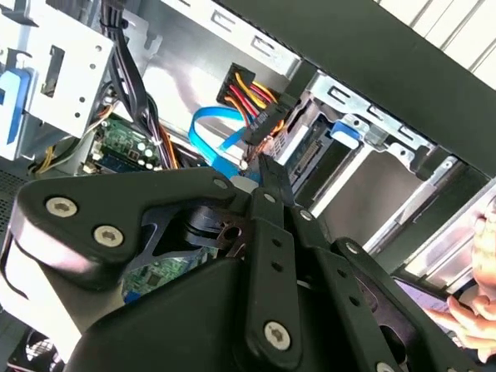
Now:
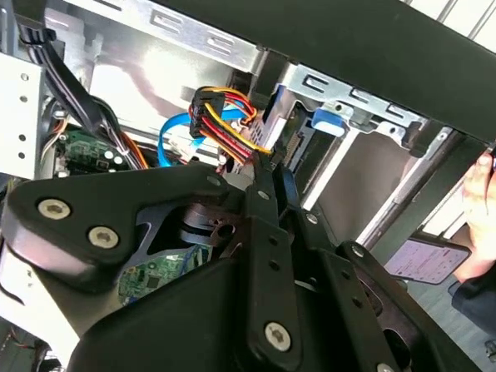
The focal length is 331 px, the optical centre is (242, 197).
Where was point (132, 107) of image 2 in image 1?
[171, 109]
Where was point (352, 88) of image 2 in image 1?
[370, 105]
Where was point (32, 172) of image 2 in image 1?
[82, 132]
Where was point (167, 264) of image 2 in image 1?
[171, 264]
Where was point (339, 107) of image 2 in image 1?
[356, 122]
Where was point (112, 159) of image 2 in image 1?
[143, 151]
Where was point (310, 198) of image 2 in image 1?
[318, 206]
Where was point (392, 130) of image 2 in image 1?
[402, 153]
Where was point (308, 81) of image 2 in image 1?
[332, 92]
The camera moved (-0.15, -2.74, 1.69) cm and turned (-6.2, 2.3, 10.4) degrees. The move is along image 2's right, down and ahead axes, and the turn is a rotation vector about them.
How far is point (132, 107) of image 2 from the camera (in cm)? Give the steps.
Match in image 1: (171, 109)
Lens distortion: small
Corrected for the turn = (171, 109) rotated by (6.2, -2.3, -10.4) degrees = (136, 85)
Shift in y = 85 - 107 = -22 px
Pixels from centre = 85 - 197 = -112 px
Depth = (focal length * move down - pixels from centre * move ahead) / shift = (331 * (-2.74) - (-112) * 1.69) / (-22) = (-906.94 - (-189.28)) / (-22) = -717.66 / (-22) = 32.6 cm
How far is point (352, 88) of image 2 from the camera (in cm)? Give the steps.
Match in image 1: (370, 105)
Lens distortion: small
Corrected for the turn = (370, 105) rotated by (6.2, -2.3, -10.4) degrees = (337, 45)
Shift in y = 45 - 88 = -43 px
Pixels from centre = 45 - 197 = -152 px
Depth = (focal length * move down - pixels from centre * move ahead) / shift = (331 * (-2.74) - (-152) * 1.69) / (-43) = (-906.94 - (-256.88)) / (-43) = -650.06 / (-43) = 15.1 cm
